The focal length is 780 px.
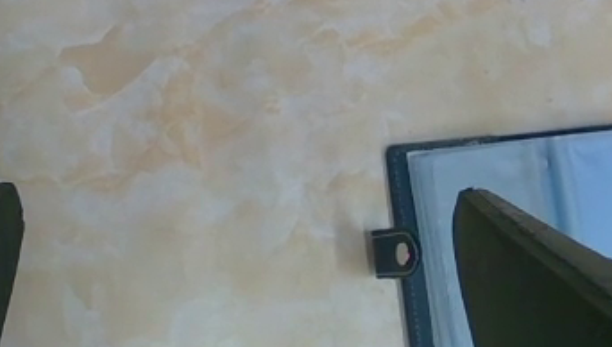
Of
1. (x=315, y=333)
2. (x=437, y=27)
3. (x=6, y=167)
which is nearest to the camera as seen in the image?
(x=6, y=167)

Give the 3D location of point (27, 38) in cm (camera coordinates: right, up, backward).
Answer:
(-12.6, 6.1, -33.7)

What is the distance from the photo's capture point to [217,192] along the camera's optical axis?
0.354 metres

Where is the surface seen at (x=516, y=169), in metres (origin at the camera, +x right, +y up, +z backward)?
(0.100, 0.003, -0.384)

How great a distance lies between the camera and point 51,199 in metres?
0.335

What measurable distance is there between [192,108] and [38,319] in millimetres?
115

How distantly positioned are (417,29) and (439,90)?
32 millimetres

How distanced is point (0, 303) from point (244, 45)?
0.788ft

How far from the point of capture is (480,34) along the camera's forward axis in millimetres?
392

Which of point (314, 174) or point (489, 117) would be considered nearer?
point (314, 174)

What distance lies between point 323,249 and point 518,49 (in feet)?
0.468

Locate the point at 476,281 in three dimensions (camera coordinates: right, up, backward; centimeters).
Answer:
(2.9, -1.8, -13.9)

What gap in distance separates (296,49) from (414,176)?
3.23 inches

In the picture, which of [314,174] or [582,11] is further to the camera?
[582,11]

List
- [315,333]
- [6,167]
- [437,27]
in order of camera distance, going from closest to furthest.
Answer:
[6,167] < [315,333] < [437,27]

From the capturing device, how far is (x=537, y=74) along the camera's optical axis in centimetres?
39.8

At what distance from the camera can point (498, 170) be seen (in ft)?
1.251

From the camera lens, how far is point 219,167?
1.164ft

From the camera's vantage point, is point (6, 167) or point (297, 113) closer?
point (6, 167)

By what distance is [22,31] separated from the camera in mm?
337

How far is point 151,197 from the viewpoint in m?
0.346

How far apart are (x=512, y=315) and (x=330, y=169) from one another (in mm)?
247

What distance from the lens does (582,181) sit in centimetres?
39.2
